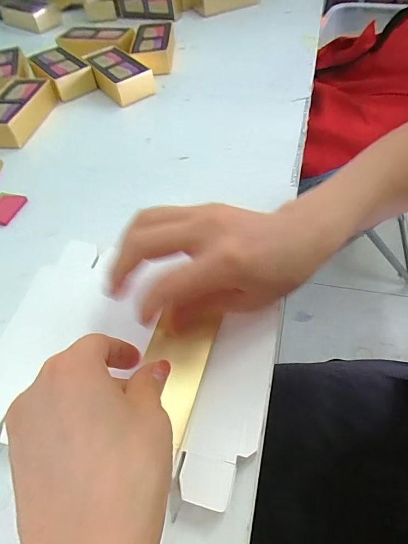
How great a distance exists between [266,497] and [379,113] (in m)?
0.700

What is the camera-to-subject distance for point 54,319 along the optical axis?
10.33 inches

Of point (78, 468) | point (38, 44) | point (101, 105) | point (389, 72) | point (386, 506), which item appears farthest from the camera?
point (389, 72)

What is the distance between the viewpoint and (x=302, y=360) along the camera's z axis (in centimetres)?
95.6

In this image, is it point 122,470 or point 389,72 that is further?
point 389,72

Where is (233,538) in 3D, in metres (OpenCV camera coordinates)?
(0.016, 0.142, 0.190)

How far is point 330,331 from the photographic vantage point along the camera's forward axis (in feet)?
3.346

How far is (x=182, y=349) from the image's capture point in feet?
0.772

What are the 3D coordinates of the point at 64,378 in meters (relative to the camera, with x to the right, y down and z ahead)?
(-0.059, 0.045, 0.150)

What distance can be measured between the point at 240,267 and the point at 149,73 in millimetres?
380

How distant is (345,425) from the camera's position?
0.343 m

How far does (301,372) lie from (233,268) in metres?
0.243

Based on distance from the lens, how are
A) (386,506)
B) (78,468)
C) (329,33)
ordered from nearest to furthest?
(78,468)
(386,506)
(329,33)

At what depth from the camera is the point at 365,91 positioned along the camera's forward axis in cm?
75.6

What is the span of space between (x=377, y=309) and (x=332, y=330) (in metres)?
0.166

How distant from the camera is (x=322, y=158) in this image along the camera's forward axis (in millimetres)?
753

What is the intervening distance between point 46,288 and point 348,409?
0.302 metres

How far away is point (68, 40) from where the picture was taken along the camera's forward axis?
538 millimetres

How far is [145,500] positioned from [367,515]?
0.938ft

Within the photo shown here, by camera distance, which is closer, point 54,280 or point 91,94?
point 54,280

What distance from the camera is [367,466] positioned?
1.069 feet

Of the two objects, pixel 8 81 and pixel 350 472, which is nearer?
pixel 350 472

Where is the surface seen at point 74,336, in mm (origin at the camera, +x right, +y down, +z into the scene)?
(-93, 46, 256)
